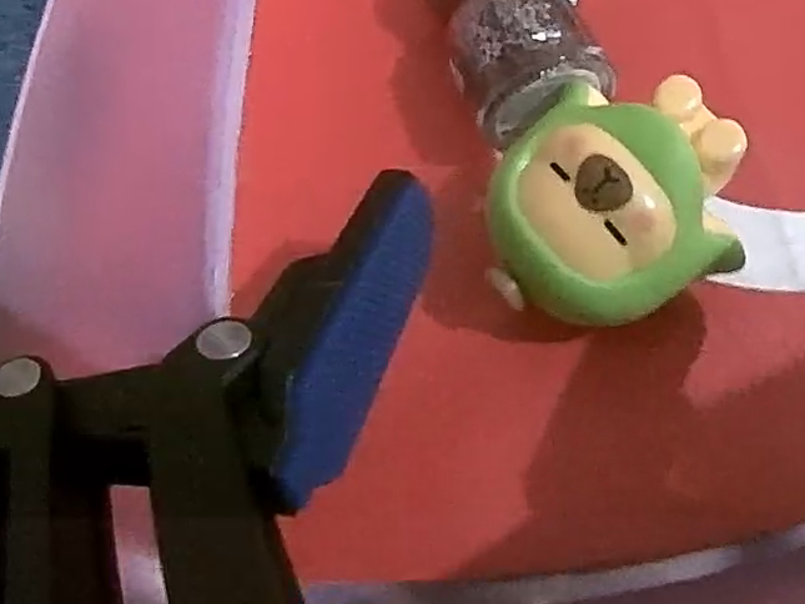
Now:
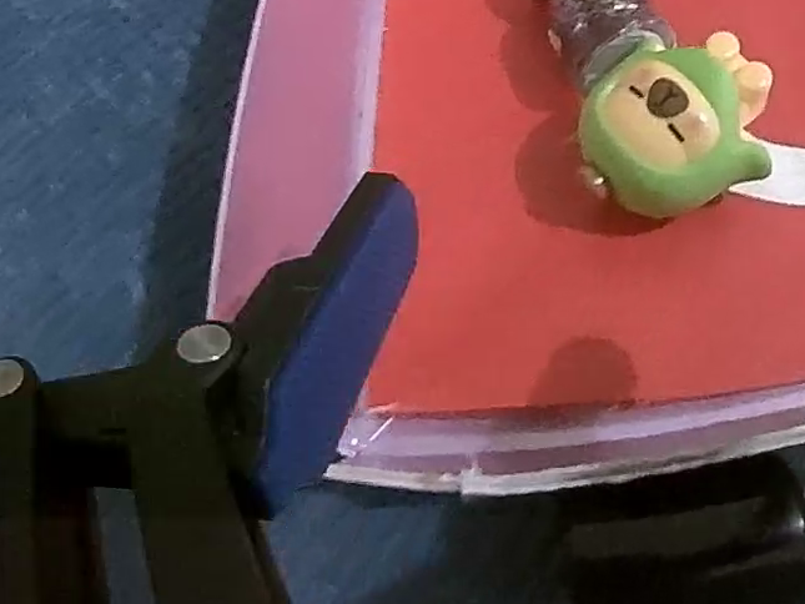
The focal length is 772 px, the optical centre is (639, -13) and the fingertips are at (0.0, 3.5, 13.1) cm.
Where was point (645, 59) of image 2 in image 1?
[574, 119]
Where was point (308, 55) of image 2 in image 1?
[145, 89]
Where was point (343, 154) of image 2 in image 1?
[195, 226]
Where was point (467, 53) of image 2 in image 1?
[352, 83]
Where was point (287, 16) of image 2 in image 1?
[112, 38]
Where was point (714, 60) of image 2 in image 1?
[667, 121]
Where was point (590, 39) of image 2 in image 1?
[502, 80]
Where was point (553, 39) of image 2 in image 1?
[455, 74]
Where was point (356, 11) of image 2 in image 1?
[215, 28]
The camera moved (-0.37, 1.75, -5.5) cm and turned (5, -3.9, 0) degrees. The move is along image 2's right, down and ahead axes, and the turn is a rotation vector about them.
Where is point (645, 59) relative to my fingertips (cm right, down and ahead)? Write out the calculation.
Match in image 1: (574, 119)
Lens distortion: small
Corrected for the turn = (574, 119) rotated by (-5, 3.9, 0) degrees = (626, 189)
Parallax in y = 189 − 59 = 130 px
Pixels from centre = 189 − (-13) = 202 px
Depth = (focal length × move down − pixels from centre × move ahead) / parallax = (772 × 1.75 − 202 × (-5.5)) / 130 = (1351 − (-1111)) / 130 = 2462 / 130 = 18.9 cm
Right of the camera = (x − centre x) × depth / focal length = (645 − 639) × 18.9 / 772 = 0.1 cm
Down from the camera = (y − centre y) × depth / focal length = (59 − (-13)) × 18.9 / 772 = 1.8 cm
Offset = (right, down, depth) − fingertips = (0.1, 1.8, 18.9) − (0.0, 3.5, 13.1) = (0.1, -1.7, 5.8) cm
Is that point where the fingertips would close? no
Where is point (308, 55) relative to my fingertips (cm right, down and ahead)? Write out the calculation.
Match in image 1: (145, 89)
Lens distortion: too large to triangulate
Depth by eye ≈ 16.7 cm
Right of the camera ≈ -7.7 cm
Down from the camera ≈ 1.6 cm
Offset = (right, down, depth) − fingertips = (-7.7, 1.6, 16.7) − (0.0, 3.5, 13.1) = (-7.7, -1.9, 3.6) cm
Is that point where the fingertips would close? no
